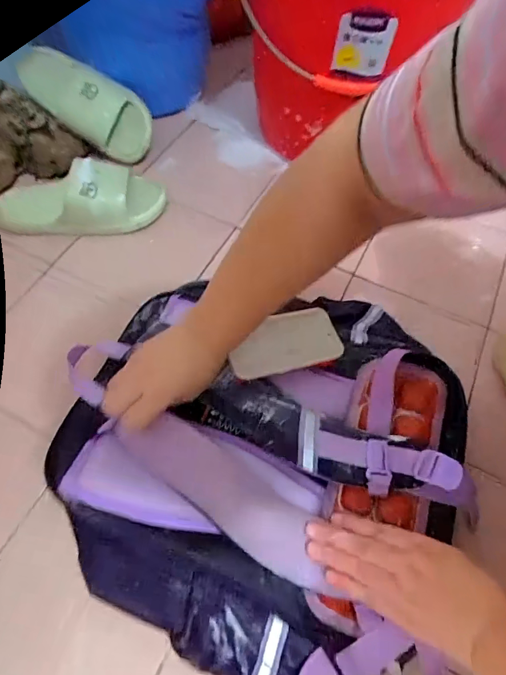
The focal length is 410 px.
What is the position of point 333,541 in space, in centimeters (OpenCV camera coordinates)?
(7.3, 18.6, 37.7)

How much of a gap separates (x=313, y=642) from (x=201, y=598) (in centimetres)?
10.7

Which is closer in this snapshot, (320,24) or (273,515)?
(273,515)

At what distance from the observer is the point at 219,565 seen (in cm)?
39.6

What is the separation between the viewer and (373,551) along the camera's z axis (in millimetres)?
364

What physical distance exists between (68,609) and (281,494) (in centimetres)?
23.5

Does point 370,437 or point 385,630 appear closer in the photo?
point 385,630

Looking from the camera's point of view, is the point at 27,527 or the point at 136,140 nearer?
the point at 27,527

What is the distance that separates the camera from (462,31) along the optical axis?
194 mm

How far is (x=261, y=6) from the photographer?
22.17 inches

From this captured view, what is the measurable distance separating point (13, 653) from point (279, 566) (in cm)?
26.4

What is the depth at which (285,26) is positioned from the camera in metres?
0.584

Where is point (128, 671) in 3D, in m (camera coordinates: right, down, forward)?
(-0.114, 0.307, 0.382)

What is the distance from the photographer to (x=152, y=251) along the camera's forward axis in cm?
63.4

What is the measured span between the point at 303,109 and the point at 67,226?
15.23 inches

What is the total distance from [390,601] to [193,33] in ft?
2.742

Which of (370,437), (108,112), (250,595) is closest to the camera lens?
(250,595)

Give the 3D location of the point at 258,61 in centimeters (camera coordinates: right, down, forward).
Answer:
(0.8, -36.4, 54.7)

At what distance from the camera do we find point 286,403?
447mm

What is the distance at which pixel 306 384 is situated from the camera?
47.3 cm

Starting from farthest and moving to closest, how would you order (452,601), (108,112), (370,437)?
(108,112) → (370,437) → (452,601)

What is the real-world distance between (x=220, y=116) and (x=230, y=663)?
0.787m

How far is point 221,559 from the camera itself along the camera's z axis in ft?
1.304
